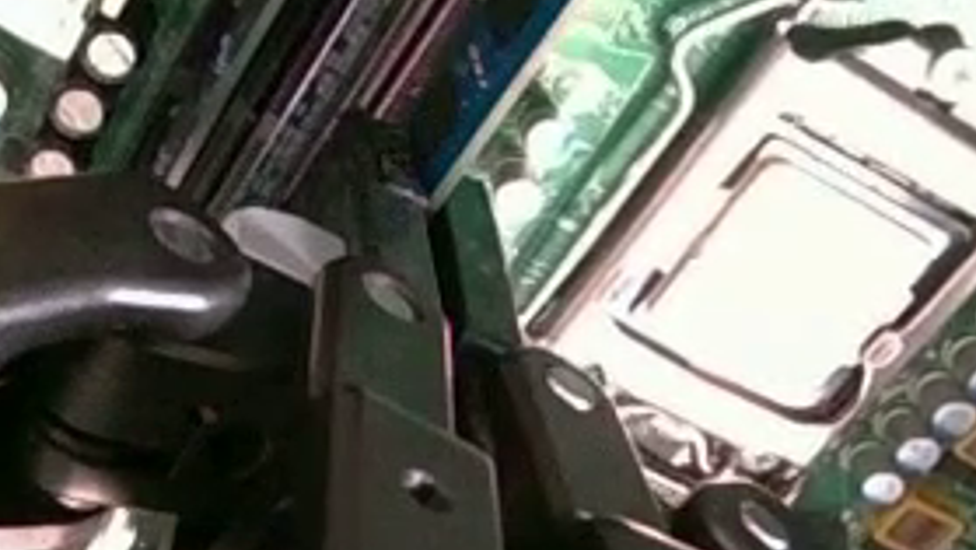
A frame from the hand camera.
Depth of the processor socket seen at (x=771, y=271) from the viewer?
About 0.19 m.
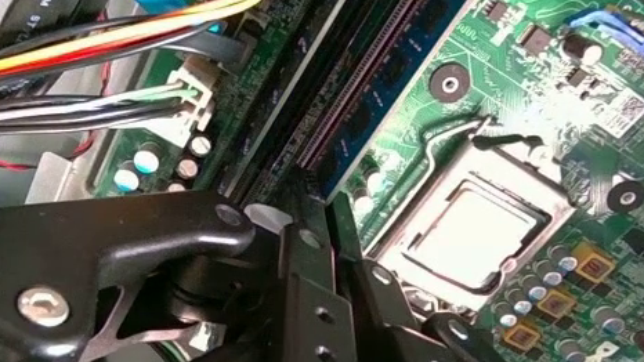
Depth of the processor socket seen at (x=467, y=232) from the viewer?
About 0.18 m.
